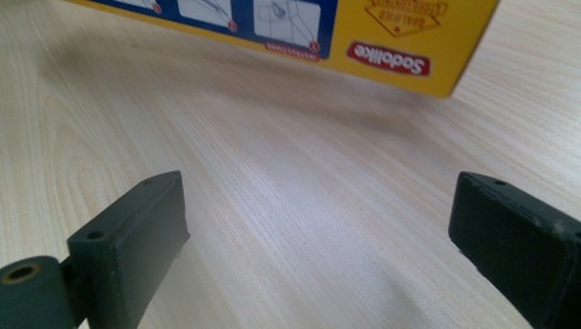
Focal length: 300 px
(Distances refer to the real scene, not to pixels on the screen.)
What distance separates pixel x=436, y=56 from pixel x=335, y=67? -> 5.4cm.
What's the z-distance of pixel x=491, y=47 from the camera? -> 21.5cm.
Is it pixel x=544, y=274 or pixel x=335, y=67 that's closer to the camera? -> Pixel x=544, y=274.
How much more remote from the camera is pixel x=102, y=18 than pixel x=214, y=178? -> 12.0cm.
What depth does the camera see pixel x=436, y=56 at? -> 15.0cm.
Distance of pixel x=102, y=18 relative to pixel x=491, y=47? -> 34.6cm.
